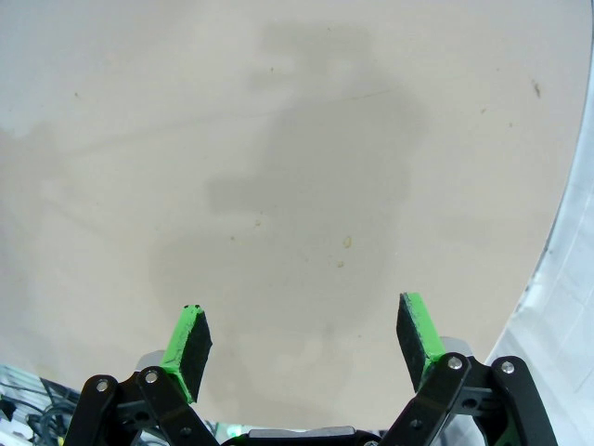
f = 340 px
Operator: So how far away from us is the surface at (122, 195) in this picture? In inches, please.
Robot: About 10.2in
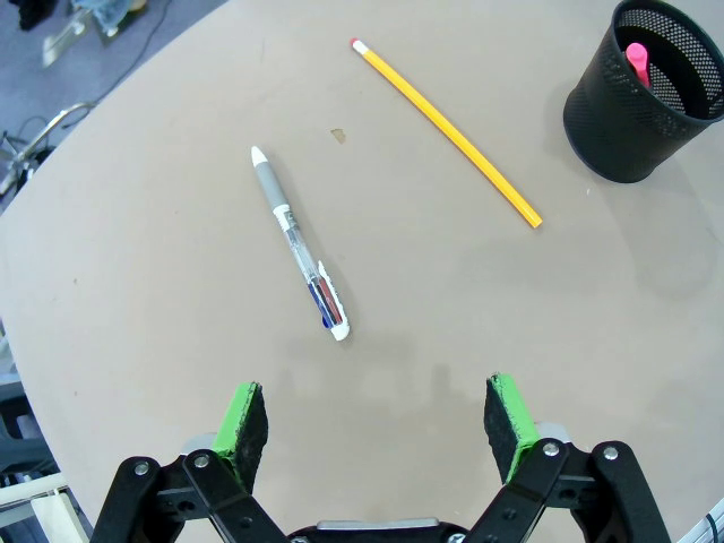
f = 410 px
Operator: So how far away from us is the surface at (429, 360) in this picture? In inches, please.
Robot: About 9.6in
